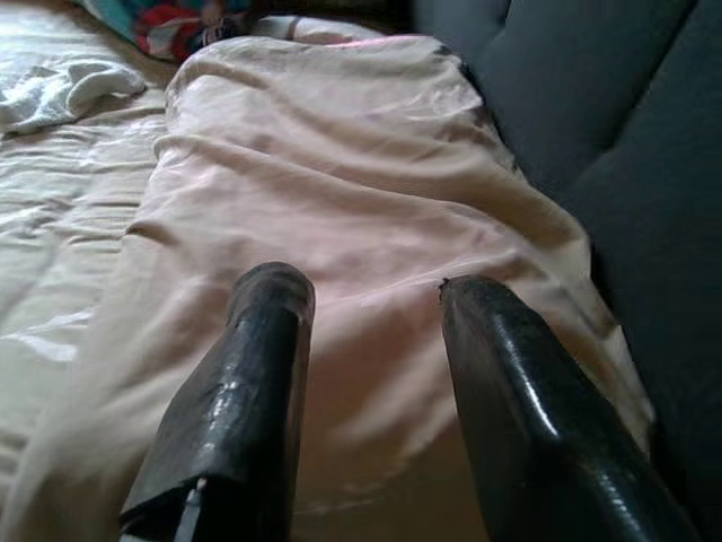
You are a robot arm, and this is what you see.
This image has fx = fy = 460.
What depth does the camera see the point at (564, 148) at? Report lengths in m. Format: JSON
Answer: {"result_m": 0.375}
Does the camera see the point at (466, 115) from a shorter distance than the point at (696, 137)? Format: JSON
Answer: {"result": false}
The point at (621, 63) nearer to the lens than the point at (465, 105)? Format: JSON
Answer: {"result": true}
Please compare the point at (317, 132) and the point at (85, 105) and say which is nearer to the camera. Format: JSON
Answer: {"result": "point at (317, 132)"}
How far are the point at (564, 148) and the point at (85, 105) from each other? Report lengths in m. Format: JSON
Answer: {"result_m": 0.669}
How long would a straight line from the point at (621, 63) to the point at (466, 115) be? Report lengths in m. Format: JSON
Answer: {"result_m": 0.159}
